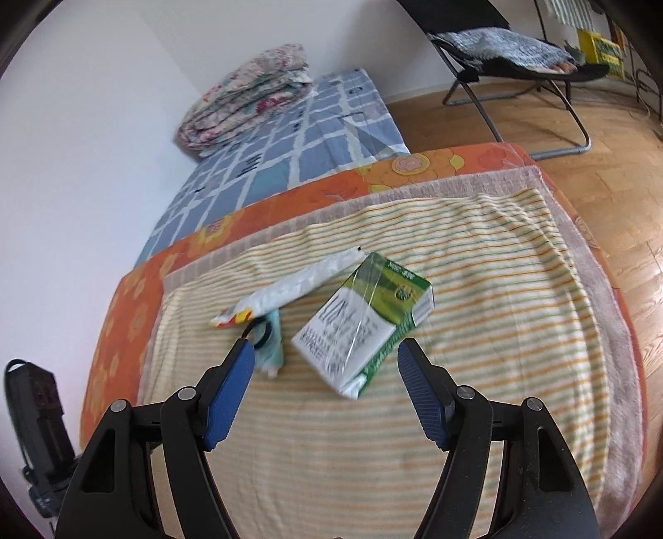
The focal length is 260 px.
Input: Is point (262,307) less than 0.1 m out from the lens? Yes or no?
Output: No
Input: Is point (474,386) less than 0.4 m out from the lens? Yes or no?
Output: Yes
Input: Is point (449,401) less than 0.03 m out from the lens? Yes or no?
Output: No
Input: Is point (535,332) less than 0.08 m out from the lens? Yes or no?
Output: No
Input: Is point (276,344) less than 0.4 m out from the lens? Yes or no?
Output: Yes
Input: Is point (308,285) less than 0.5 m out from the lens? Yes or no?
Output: Yes
